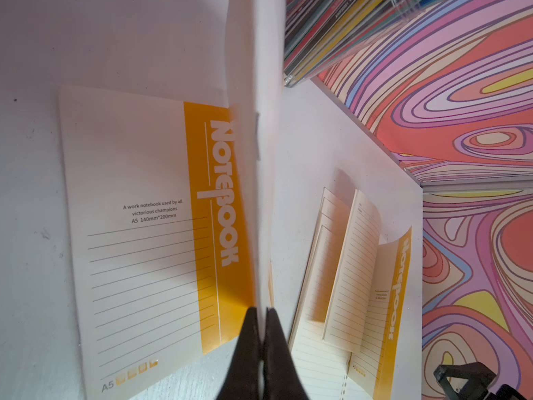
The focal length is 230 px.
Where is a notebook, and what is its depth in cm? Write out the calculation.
Position in the image: (347, 321)
Edge pixels: (301, 289), (402, 304)
Span in the image = sqrt((402 - 301)**2 + (304 - 289)**2) = 102 px
Real span ~ 13.0 cm
Depth = focal length * real span / span in the image = 230 * 13.0 / 102 = 29.3 cm
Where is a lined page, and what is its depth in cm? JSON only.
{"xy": [351, 288], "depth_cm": 32.3}
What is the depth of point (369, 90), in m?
0.412
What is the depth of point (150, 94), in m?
0.186
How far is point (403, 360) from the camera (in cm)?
56.0
